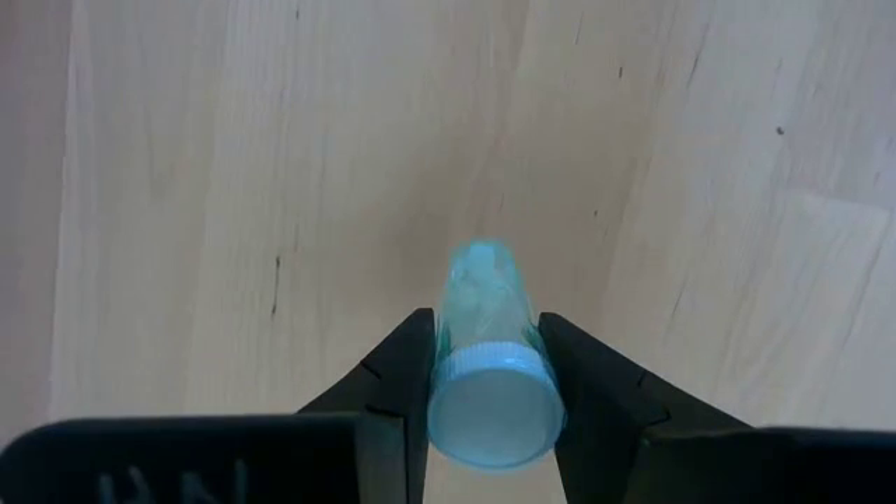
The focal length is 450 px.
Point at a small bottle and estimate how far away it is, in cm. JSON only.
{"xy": [496, 412], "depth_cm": 8.0}
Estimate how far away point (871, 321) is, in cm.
16.5
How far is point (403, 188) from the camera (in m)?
0.151
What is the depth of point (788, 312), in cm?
16.3
